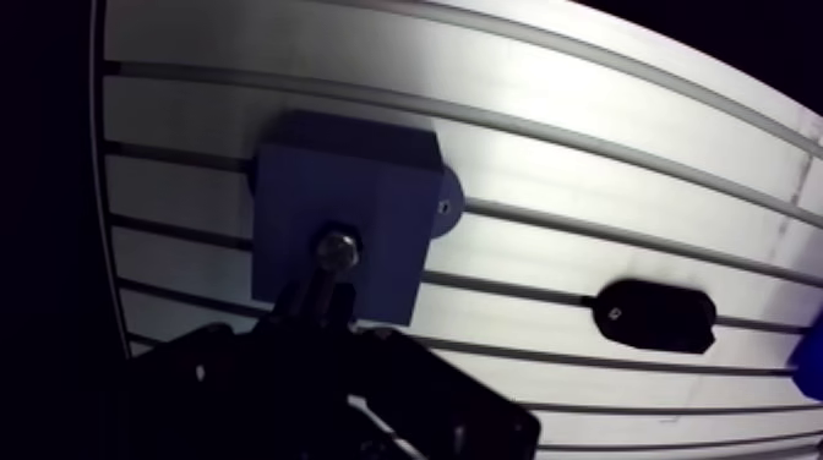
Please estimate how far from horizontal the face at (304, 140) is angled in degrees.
89°
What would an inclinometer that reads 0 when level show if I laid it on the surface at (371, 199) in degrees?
0°
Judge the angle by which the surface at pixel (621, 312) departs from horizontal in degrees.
26°
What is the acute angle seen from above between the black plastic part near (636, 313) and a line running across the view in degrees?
1°
